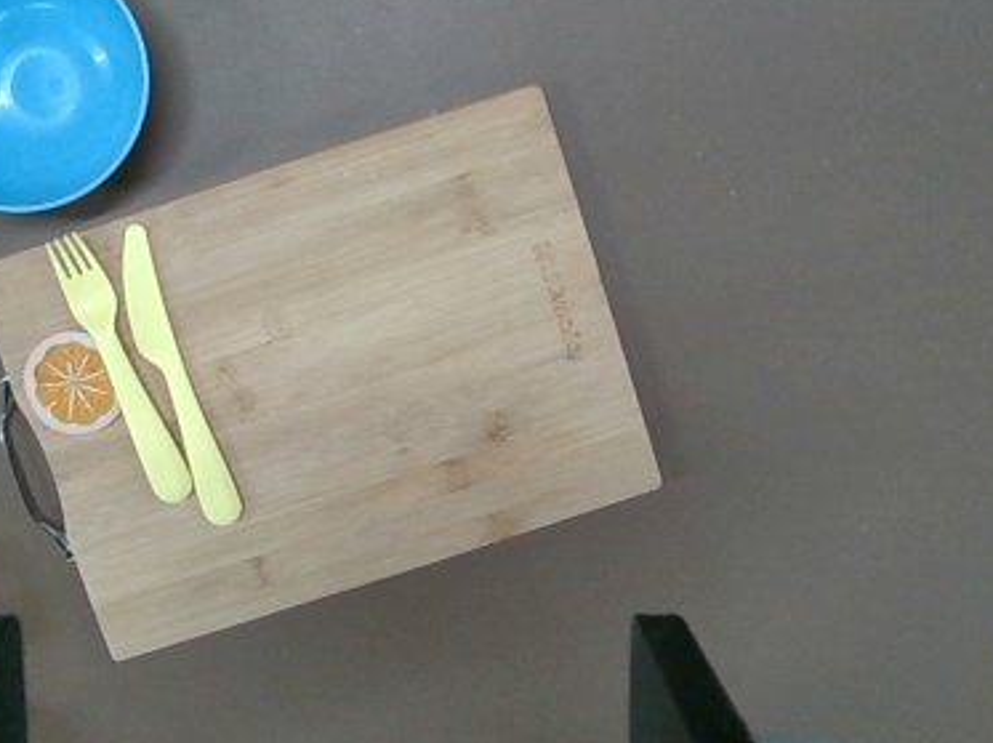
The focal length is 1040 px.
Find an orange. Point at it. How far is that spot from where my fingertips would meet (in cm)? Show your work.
Where the fingertips would meet: at (329, 638), depth ~ 16.4 cm
Orange: at (70, 390), depth ~ 56.2 cm
Ahead = object depth - fingertip depth = 56.2 - 16.4 = 39.8 cm
Right of the fingertips ~ -16.6 cm
Down from the fingertips ~ 1.5 cm
Total distance = sqrt(ahead**2 + right**2 + down**2) = sqrt(39.8**2 + (-16.6)**2 + 1.5**2) = 43.1 cm
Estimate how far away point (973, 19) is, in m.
0.575
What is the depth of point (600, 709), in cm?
60.0
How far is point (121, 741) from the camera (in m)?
0.596
